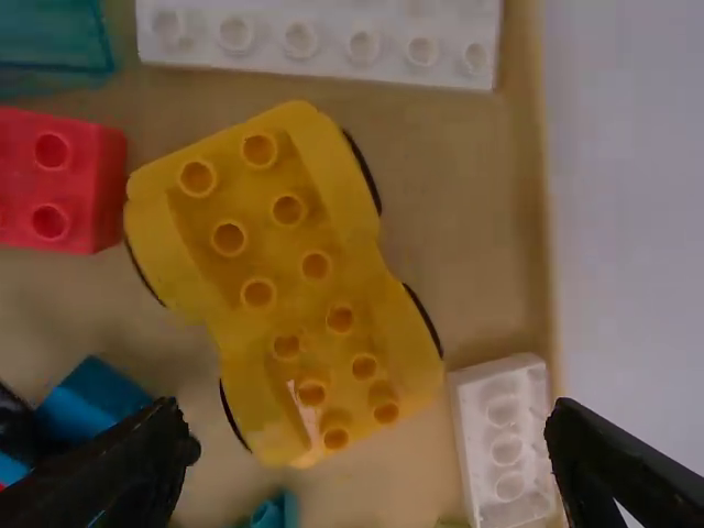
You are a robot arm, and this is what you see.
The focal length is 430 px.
1. what sideways move puts the gripper in line with the small white block at pixel [505, 439]?
5.1 centimetres to the right.
2. Measure how far the long white block at pixel [319, 39] is from the gripper's fingertips.
9.9 centimetres.
3. Would you say the blue block at pixel [92, 406] is less than 4 centimetres from the gripper's fingertips? Answer yes or no.
No.
4. How far must the fingertips go to be at the red block at pixel [67, 183]?
8.9 centimetres.
5. How far forward is the small white block at pixel [505, 439], measured from the fingertips along where the gripper points?
4.0 centimetres.
